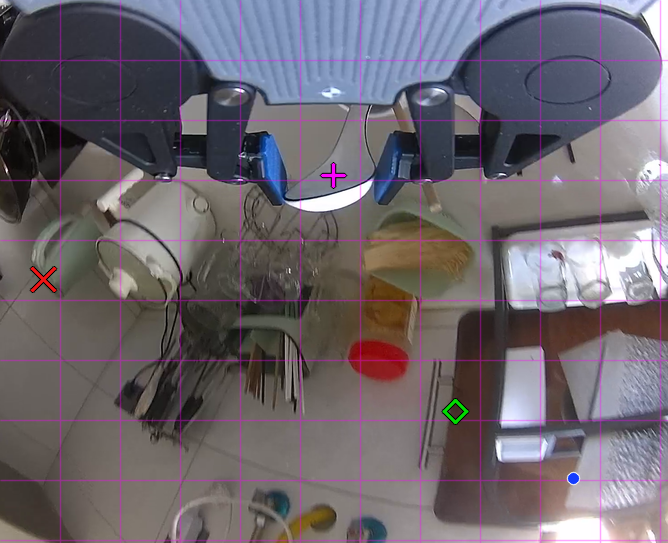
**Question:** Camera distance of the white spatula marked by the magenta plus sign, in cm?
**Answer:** approximately 15.3 cm

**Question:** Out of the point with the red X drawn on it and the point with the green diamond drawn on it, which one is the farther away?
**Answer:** the point with the red X drawn on it

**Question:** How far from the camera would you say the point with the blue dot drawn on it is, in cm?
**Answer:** approximately 19.1 cm

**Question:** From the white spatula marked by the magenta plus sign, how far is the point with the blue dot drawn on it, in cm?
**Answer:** approximately 30.4 cm

